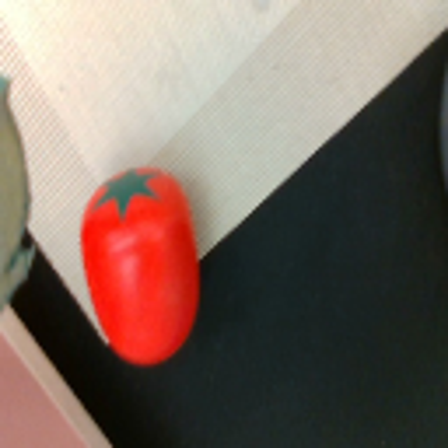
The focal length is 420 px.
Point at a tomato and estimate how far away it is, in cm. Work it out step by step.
Pixel: (141, 260)
Edge pixels: (89, 275), (193, 257)
Size in pixels = sqrt((193 - 89)**2 + (275 - 257)**2) = 106 px
True size ~ 4.1 cm
Depth = focal length * true size / size in pixels = 420 * 4.1 / 106 = 16.2 cm
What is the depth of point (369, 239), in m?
0.200
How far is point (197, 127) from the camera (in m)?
0.187
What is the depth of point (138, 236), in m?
0.161
